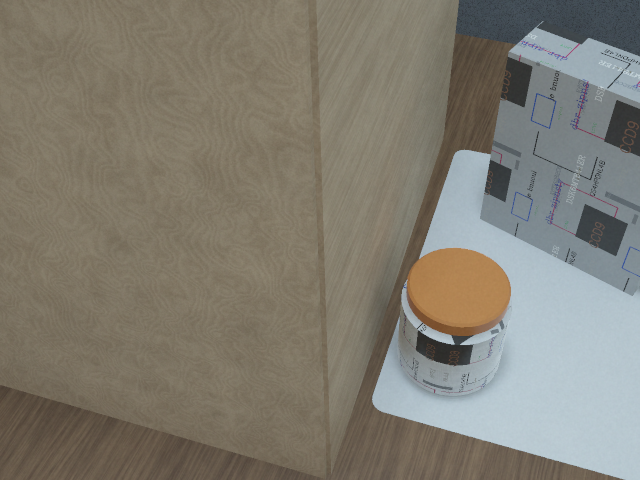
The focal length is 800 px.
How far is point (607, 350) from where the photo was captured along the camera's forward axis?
700 mm

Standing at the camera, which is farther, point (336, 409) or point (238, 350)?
point (336, 409)

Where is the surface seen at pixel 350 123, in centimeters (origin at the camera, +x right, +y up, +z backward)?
(1.6, 6.3, -43.3)

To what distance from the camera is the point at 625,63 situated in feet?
2.129

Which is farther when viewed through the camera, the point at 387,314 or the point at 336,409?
the point at 387,314

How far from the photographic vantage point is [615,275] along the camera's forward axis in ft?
2.418

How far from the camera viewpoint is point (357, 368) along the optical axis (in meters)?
0.643

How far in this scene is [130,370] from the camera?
23.50 inches

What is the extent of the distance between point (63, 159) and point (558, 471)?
1.434 ft

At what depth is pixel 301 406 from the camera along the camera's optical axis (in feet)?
1.823

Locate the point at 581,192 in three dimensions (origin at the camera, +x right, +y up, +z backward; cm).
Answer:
(23.0, 4.2, -70.5)

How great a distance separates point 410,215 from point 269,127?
40.1 centimetres

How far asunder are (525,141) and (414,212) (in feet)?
0.432

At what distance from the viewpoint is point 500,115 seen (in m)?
0.713

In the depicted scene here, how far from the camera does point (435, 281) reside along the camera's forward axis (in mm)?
630

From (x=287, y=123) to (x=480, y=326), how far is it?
0.295 m

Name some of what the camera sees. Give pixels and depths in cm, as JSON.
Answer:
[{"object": "jar", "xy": [453, 321], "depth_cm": 60.3}]

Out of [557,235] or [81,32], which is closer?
[81,32]
